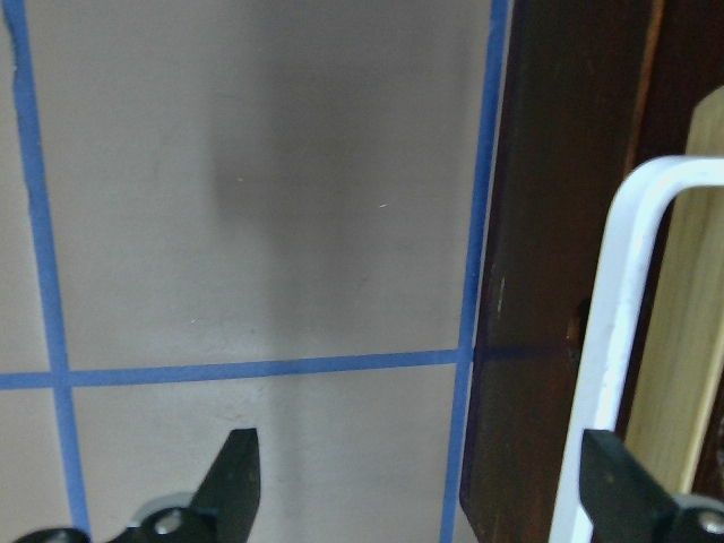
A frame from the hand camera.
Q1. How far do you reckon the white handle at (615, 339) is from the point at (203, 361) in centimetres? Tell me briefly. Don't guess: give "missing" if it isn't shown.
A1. Around 23.0 centimeters, point to point.

